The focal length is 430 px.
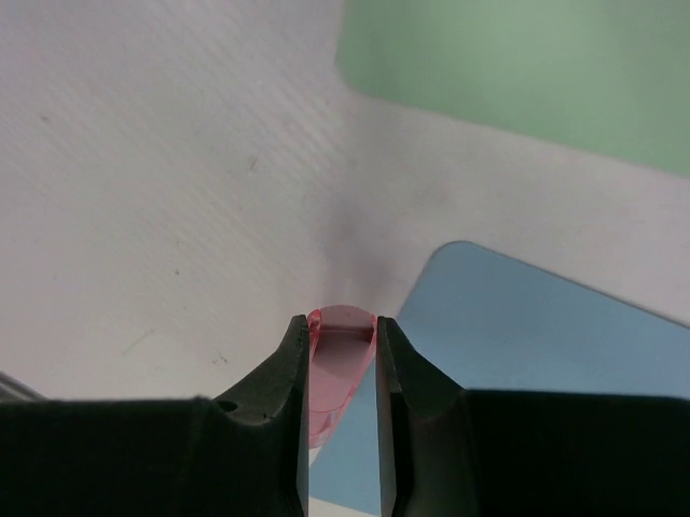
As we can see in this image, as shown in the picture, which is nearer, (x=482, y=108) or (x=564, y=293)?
(x=482, y=108)

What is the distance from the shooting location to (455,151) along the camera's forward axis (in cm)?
16.1

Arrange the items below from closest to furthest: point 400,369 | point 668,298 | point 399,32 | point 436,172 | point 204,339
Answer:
1. point 400,369
2. point 399,32
3. point 436,172
4. point 668,298
5. point 204,339

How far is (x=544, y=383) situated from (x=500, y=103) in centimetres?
14.5

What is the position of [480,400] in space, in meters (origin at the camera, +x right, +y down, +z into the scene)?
(0.012, 0.013, 0.040)

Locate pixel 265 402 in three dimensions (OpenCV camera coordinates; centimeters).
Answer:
(-1.5, 2.5, 7.7)

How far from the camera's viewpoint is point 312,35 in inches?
5.71

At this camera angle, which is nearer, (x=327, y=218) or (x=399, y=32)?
(x=399, y=32)

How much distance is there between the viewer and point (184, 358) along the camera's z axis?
0.749 feet

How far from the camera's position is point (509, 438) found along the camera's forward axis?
3.6cm

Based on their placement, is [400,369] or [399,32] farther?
[399,32]

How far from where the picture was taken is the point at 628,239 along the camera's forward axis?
174 mm

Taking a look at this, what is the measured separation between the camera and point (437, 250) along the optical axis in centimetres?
18.4

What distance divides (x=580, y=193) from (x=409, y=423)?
0.137m

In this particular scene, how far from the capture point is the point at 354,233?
0.182 m

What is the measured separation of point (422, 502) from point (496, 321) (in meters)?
0.148

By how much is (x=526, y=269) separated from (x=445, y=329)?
0.047m

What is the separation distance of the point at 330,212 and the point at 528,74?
0.089 metres

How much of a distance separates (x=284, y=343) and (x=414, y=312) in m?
0.098

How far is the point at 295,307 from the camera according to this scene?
20.5 centimetres

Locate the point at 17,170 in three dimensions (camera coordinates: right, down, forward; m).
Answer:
(-0.142, -0.039, 0.179)

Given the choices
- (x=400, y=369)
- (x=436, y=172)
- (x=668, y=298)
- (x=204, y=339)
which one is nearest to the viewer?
(x=400, y=369)

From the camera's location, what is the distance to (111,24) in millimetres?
148
